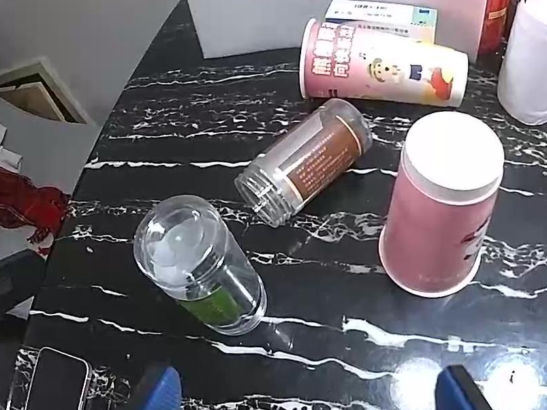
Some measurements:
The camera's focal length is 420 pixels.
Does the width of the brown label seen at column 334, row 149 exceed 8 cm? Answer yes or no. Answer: no
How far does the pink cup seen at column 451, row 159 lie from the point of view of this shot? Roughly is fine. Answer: From the lens, the pink cup seen at column 451, row 159 is about 22 cm away.
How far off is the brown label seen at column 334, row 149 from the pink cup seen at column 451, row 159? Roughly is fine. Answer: The pink cup seen at column 451, row 159 and the brown label seen at column 334, row 149 sit about 14 cm from each other.
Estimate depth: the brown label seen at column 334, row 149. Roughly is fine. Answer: The camera depth at the brown label seen at column 334, row 149 is 35 cm.
